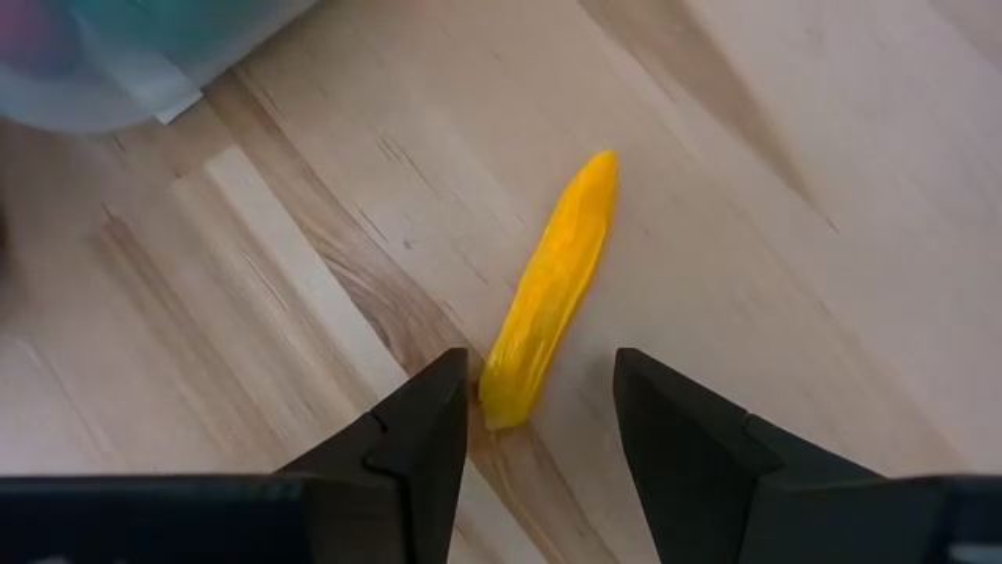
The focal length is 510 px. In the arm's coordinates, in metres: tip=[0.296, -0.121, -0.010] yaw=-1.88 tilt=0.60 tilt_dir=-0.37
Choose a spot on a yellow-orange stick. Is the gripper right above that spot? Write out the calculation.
Yellow-orange stick: pixel (569, 251)
Going straight down, the gripper lands at: (551, 374)
Gap right in the image ≈ 0.004 m
Gap up in the image ≈ 0.027 m
Image right, in the arm's axes = (cos(yaw), sin(yaw)) = (cos(-1.88), sin(-1.88)) = (-0.304, -0.953)
Image up, in the arm's axes = (-sin(yaw), cos(yaw)) = (0.953, -0.304)
Move = gap right × image right + gap up × image up = 0.004 × (-0.304, -0.953) + 0.027 × (0.953, -0.304) = (0.025, -0.012) m
New position = tip + move = (0.296, -0.121) + (0.025, -0.012) = (0.321, -0.133) m
Distance to move = √(0.025² + (-0.012)²) = 0.028 m
Lined up (within 0.02 m)? 0.028 ≥ 0.02, so no
